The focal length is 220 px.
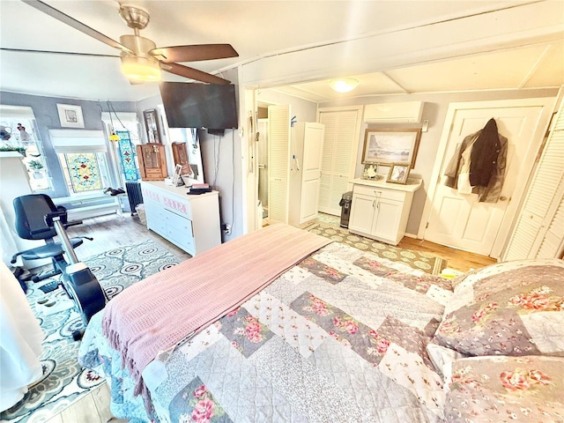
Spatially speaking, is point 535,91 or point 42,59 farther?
point 535,91

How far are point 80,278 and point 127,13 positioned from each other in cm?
167

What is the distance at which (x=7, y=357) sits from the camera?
3.85 feet

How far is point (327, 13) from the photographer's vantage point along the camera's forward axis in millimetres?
1264

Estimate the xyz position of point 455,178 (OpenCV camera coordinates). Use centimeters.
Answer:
(233, -44, 291)

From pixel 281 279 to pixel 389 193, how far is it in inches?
95.0

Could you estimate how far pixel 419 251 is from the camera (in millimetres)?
3027

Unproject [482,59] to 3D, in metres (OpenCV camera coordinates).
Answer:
(1.56, -1.18, 1.68)

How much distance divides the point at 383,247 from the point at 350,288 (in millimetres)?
2198

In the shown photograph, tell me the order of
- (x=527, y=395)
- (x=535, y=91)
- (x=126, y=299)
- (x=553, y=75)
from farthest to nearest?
(x=535, y=91)
(x=553, y=75)
(x=126, y=299)
(x=527, y=395)

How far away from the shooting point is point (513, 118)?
254 centimetres

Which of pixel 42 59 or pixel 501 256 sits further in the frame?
pixel 501 256

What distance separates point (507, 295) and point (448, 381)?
0.43 m

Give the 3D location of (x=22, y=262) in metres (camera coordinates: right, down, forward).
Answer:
(-2.90, 0.57, 2.42)

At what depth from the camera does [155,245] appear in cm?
312

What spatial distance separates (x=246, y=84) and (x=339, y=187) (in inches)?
102

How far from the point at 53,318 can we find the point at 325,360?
237cm

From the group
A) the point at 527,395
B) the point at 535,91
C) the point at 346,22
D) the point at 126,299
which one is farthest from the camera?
the point at 535,91

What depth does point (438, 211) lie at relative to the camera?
3.16 m

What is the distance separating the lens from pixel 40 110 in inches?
136

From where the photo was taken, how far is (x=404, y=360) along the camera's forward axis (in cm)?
83

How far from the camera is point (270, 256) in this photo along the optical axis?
1539 millimetres

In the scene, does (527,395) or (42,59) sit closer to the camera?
(527,395)
